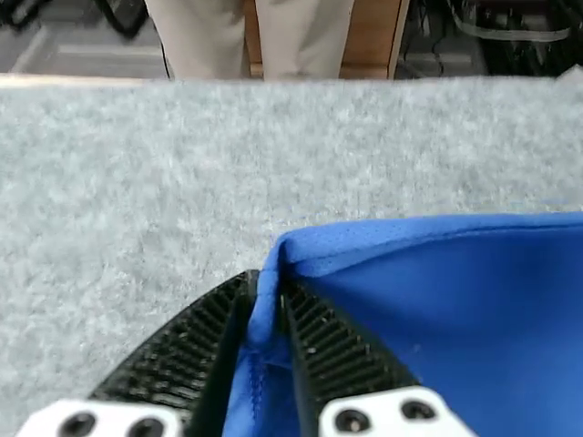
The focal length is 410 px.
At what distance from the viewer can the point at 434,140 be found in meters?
0.201

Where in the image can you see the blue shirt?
(429, 300)

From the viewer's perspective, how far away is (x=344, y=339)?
0.095 meters

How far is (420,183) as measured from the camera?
191 mm

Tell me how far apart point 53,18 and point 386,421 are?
148.3 cm

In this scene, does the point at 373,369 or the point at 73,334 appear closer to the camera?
the point at 373,369

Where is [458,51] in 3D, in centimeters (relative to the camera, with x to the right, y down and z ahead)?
(43.2, -39.3, 101.4)

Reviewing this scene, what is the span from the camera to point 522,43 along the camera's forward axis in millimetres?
959

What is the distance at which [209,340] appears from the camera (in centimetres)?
9.7

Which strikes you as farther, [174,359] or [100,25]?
[100,25]

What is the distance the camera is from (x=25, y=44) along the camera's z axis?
3.903ft

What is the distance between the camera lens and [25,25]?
1234 millimetres

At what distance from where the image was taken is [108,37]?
3.768 ft

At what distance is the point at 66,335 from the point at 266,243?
0.094 meters

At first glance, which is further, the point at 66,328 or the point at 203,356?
the point at 66,328

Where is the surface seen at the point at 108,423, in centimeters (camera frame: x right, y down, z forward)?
(-2.9, 3.6, 7.1)

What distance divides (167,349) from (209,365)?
1.1cm

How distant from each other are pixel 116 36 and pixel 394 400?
1.282 m
